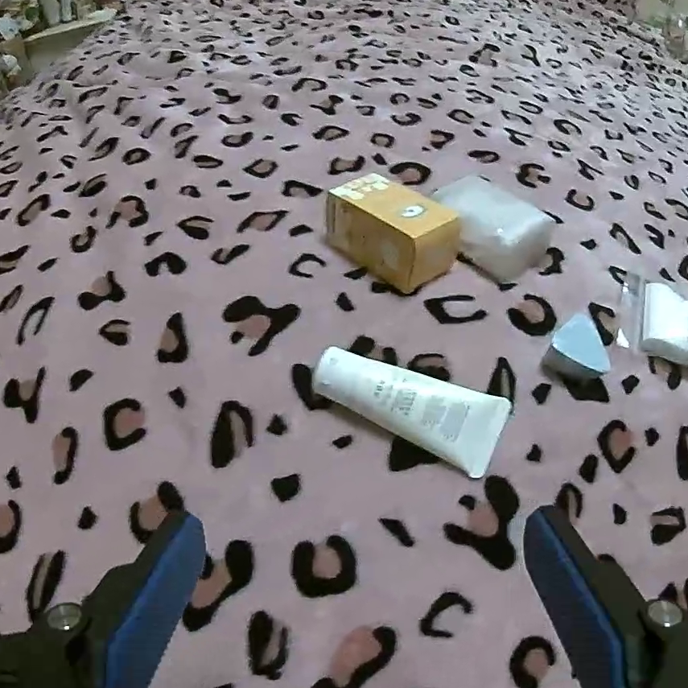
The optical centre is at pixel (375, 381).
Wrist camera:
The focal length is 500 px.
- Compute the position of the white tube relative to the camera in m. Axis convention: x forward, y left, z up.
= (0.259, -0.024, -0.015)
